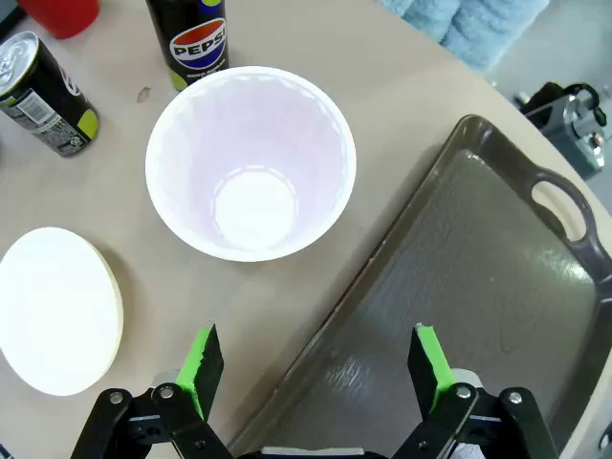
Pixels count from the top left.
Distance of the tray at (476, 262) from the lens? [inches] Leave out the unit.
10.4
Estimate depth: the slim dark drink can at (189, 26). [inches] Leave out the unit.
7.0
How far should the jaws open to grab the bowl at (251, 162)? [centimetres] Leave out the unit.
9.5
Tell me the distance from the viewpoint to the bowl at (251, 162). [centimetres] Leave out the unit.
24.5
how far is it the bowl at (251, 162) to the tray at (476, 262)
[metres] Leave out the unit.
0.197
